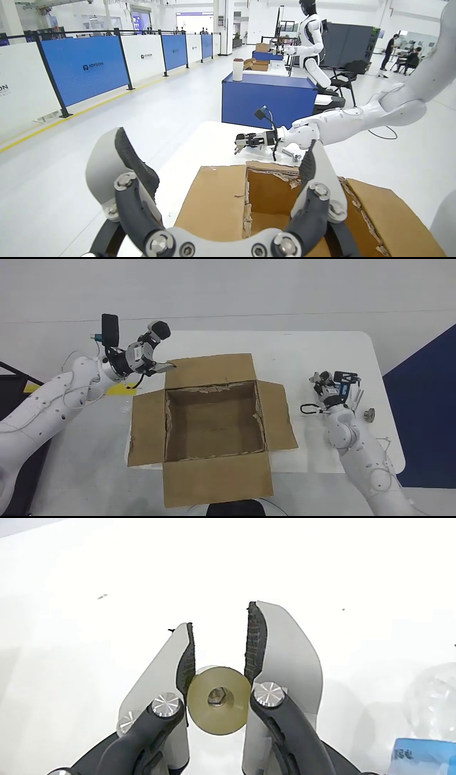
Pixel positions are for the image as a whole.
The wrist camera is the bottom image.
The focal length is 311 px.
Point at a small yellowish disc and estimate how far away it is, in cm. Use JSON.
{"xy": [216, 708], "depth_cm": 11.4}
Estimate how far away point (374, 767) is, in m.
0.14
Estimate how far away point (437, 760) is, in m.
0.09
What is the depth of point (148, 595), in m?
0.27
